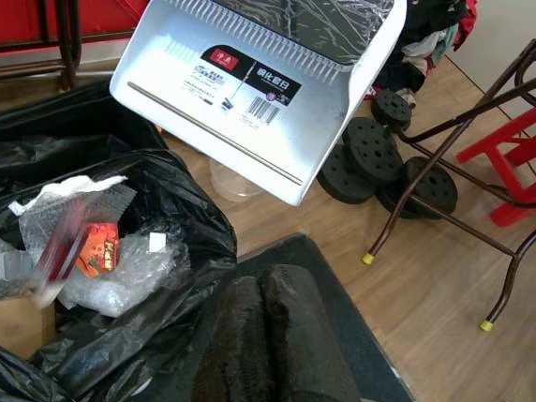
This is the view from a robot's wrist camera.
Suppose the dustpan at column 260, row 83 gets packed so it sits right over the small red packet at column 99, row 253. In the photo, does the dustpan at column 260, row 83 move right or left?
Left
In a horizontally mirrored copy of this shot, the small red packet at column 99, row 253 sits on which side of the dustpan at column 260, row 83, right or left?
Right
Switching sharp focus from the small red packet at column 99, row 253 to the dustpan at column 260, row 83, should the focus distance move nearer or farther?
Nearer
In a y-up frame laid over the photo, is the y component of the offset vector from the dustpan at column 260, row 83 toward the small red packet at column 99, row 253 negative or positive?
Negative
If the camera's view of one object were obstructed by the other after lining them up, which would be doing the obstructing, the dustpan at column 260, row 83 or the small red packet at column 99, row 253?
The dustpan
